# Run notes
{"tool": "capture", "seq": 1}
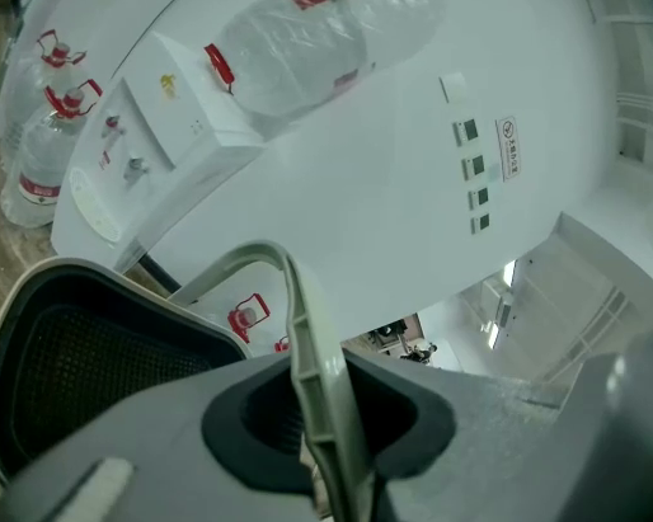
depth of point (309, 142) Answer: approximately 0.490 m
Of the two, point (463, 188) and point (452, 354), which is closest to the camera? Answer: point (463, 188)
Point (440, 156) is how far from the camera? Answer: approximately 0.528 m
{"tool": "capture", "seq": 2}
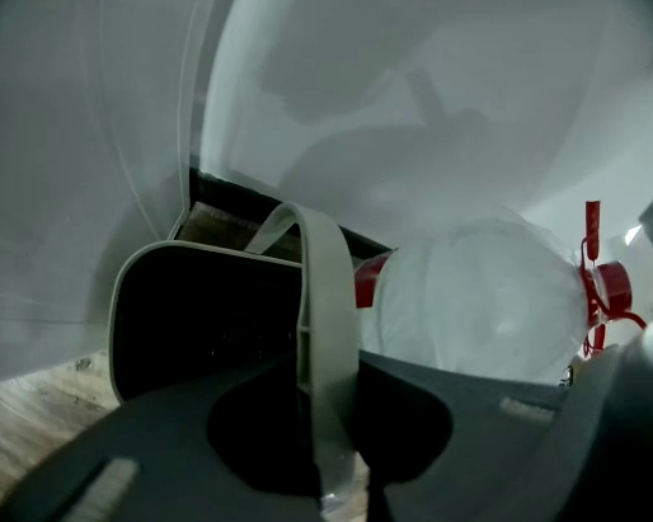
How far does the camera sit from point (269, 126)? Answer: approximately 0.200 m
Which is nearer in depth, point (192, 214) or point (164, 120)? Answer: point (164, 120)
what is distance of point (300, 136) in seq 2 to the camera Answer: approximately 0.214 m
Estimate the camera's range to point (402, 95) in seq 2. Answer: approximately 0.154 m
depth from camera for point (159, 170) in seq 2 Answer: approximately 0.151 m
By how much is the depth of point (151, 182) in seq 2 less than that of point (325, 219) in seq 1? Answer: 0.485 m
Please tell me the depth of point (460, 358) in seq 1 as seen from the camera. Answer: approximately 4.120 m
